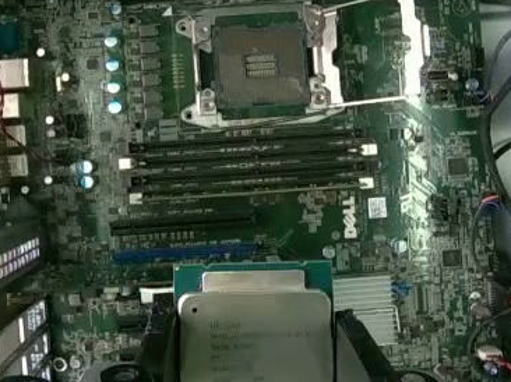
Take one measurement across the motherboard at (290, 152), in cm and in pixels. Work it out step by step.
True span ≈ 30.0 cm
Opposite edges: (5, 156), (479, 150)
Apparent span = √((479 - 5)² + (156 - 150)²) = 474 px
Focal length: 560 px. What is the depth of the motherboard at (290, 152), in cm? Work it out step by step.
Depth = focal length · true span / apparent span = 560 · 30.0 / 474 = 35.4 cm
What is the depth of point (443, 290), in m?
0.355
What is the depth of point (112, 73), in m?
0.354
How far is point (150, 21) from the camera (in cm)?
35.5
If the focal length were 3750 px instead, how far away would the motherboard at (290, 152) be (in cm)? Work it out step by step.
Depth = focal length · true span / apparent span = 3750 · 30.0 / 474 = 237.3 cm
